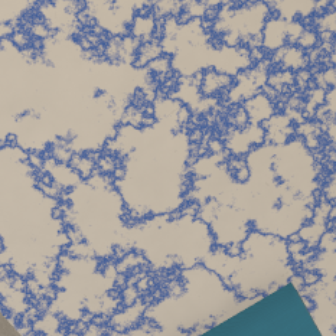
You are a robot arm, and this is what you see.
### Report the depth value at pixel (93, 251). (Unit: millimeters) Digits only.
931

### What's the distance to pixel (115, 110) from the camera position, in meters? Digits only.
0.862

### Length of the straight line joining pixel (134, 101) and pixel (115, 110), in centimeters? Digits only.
2.5

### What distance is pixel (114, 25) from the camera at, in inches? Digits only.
32.4

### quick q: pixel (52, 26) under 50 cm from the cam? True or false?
false

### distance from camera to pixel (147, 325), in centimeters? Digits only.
98.6

